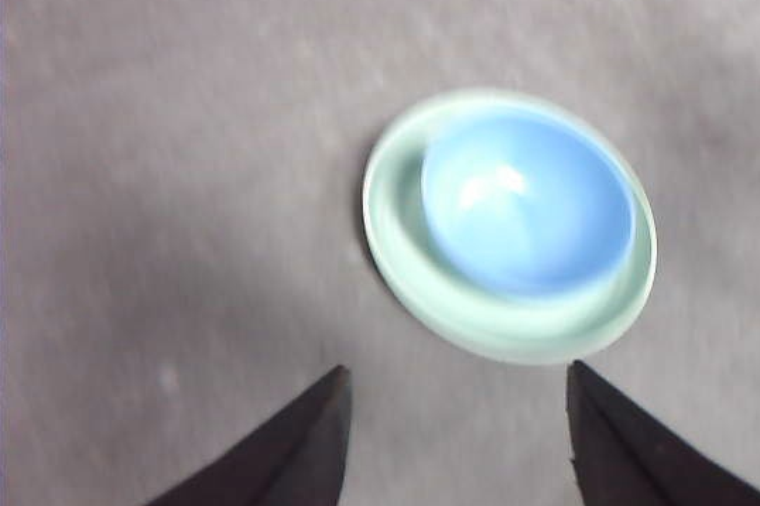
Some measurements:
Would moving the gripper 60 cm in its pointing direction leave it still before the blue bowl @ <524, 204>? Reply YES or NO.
NO

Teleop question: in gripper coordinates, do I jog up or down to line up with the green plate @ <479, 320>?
For pointing at the green plate @ <479, 320>, the required vertical shift in the gripper's own frame is down.

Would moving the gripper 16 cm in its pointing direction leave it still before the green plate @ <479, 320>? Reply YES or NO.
YES

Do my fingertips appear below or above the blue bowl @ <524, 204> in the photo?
The fingertips appear below the blue bowl @ <524, 204> in the photo.

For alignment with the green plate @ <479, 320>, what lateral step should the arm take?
Roughly 0.010 m to the right for the green plate @ <479, 320>.

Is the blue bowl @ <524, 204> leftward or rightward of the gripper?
Right, judging by the image.

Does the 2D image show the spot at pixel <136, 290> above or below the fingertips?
In the 2D image, the spot at pixel <136, 290> is above the fingertips.

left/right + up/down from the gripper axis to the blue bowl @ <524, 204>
The sideways and vertical offset from the gripper's axis to the blue bowl @ <524, 204> is 0.044 m to the right and 0.071 m down.

